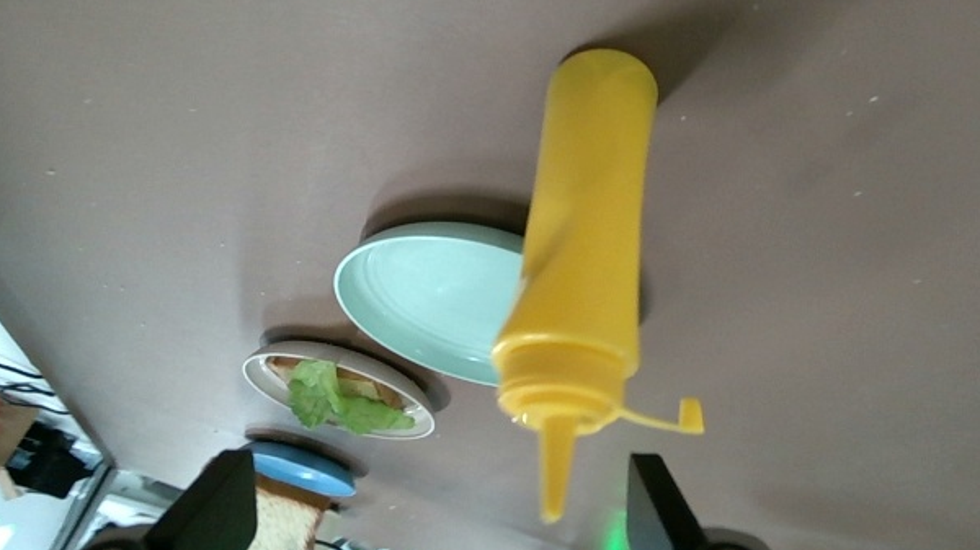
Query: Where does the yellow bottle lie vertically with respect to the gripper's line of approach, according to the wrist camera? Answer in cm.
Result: 2.5 up
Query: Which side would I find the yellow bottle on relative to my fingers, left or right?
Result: right
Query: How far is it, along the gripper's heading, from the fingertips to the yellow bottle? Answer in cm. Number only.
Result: 1.9
